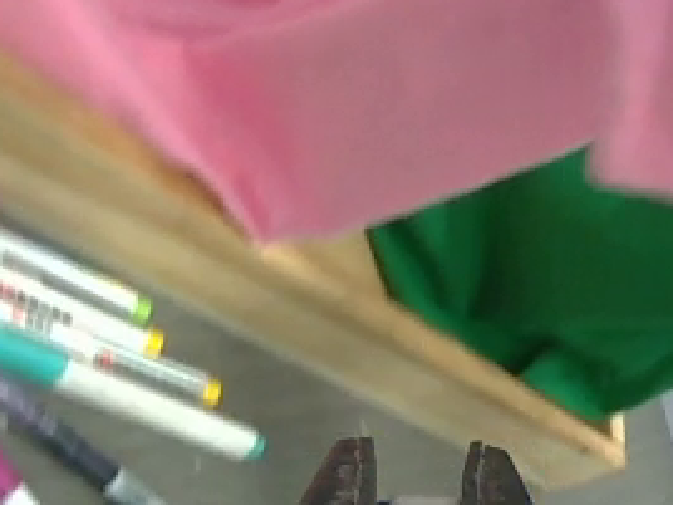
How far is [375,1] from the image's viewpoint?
283 mm

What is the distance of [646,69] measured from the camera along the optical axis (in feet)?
0.595

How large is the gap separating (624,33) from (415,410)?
12.54 inches

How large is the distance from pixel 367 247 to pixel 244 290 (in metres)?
0.127

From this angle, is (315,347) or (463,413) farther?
(463,413)

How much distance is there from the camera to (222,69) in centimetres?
36.3

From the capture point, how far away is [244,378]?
0.415 metres

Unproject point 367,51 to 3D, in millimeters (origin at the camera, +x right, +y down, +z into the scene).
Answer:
(10, -58, 293)

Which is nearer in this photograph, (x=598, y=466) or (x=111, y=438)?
(x=111, y=438)

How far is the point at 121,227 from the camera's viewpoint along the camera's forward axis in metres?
0.358

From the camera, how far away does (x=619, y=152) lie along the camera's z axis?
0.621 feet

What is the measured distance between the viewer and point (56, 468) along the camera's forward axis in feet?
1.088

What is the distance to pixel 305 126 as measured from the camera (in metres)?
0.334

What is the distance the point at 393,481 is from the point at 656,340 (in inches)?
5.77

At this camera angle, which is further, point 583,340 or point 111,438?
point 583,340

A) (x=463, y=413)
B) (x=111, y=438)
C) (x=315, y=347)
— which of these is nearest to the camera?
(x=111, y=438)

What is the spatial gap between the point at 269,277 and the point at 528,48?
16.3 cm

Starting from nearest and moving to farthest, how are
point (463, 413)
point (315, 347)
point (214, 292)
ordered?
1. point (214, 292)
2. point (315, 347)
3. point (463, 413)

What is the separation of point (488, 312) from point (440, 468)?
87 millimetres

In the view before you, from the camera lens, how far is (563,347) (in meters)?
0.519

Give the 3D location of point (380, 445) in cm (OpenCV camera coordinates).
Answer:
(2.1, 9.3, 46.6)

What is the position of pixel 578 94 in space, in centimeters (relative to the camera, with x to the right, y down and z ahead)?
(6.1, -3.9, 24.6)

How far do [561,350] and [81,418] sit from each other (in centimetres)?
27.4
